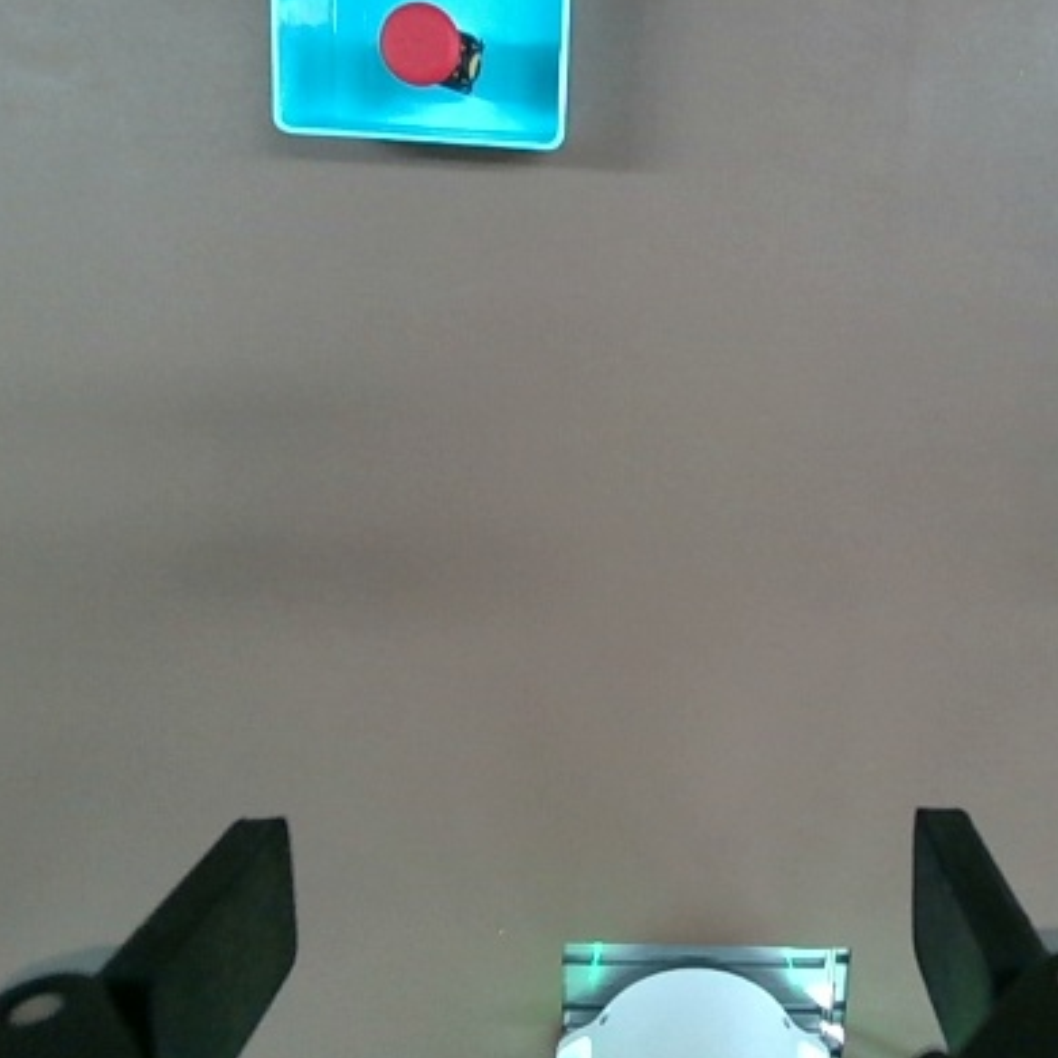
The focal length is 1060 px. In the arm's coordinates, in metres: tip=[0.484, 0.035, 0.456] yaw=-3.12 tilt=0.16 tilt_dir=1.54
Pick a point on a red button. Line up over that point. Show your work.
Red button: pixel (419, 44)
Where the gripper would land: (663, 350)
Offset right in the picture ≈ -0.111 m
Offset up in the picture ≈ 0.161 m
Picture right, in the arm's axes = (cos(yaw), sin(yaw)) = (cos(-3.12), sin(-3.12)) = (-1.000, -0.022)
Picture up, in the arm's axes = (-sin(yaw), cos(yaw)) = (0.022, -1.000)
Move = offset right · picture right + offset up · picture up = -0.111 · (-1.000, -0.022) + 0.161 · (0.022, -1.000) = (0.115, -0.159) m
Goal = tip + move = (0.484, 0.035) + (0.115, -0.159) = (0.599, -0.124) m
Length of the move = √(0.115² + (-0.159)²) = 0.196 m
Lined up before the move (within 0.02 m)? 0.196 ≥ 0.02, so no
